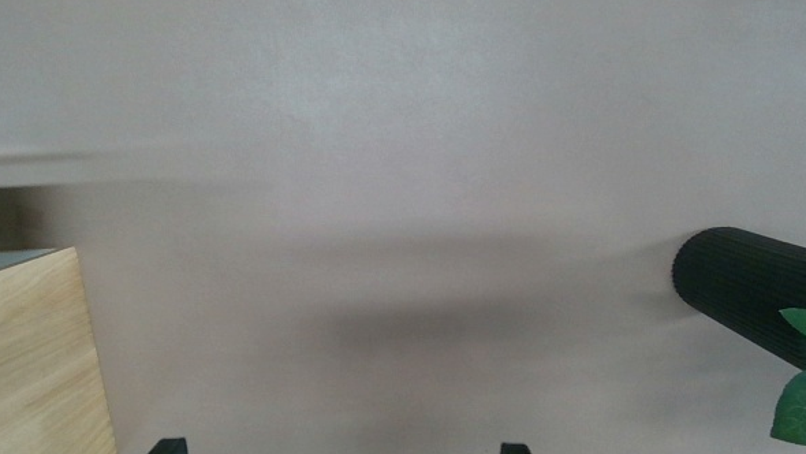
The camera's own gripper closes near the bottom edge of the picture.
Measured sideways from the fingers, the position of the green leaf at pixel (x=794, y=425) is 10.7 inches to the right.
Seen from the camera, the green leaf at pixel (x=794, y=425) lies at a depth of 13.1 inches.
